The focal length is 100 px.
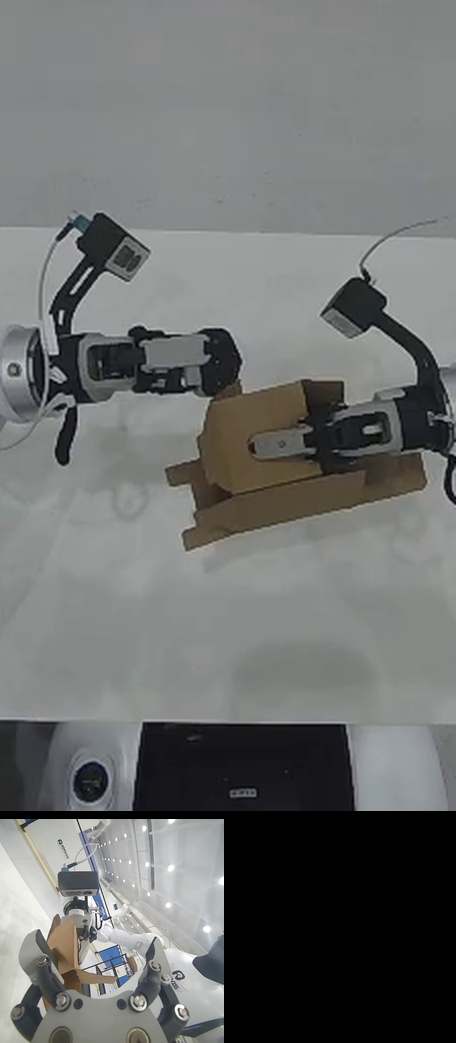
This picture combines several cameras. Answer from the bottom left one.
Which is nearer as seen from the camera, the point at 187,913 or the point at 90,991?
the point at 90,991

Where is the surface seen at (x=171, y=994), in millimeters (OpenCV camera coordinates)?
(43, 46, 75)

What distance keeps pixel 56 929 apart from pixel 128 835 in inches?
247.58

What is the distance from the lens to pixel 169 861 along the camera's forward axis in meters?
3.67

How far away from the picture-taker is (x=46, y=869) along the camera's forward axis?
2.26 metres

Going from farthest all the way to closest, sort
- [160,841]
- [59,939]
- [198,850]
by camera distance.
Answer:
[160,841]
[198,850]
[59,939]

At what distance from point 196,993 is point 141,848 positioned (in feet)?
18.58

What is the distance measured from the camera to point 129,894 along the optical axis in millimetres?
6682

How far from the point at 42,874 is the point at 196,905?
181.44 inches

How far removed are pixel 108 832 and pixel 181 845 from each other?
466.8 cm

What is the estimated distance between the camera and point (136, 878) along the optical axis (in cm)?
553.9

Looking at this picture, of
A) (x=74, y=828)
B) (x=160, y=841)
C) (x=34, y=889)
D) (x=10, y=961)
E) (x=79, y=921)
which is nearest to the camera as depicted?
(x=79, y=921)

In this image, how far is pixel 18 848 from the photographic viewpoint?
1437 millimetres

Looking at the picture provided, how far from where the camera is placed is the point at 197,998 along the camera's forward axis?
11.34 inches

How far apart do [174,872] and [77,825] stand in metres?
3.37

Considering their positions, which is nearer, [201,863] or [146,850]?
[201,863]

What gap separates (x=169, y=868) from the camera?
3773mm

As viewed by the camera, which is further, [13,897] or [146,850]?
[146,850]

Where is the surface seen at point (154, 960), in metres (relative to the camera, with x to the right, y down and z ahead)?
(0.038, 0.026, 0.092)

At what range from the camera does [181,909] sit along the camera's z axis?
410.0 cm

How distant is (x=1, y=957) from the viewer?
0.764 feet

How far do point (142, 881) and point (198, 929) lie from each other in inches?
130.15

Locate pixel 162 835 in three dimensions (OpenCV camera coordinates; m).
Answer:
(1.719, -3.231, 3.419)
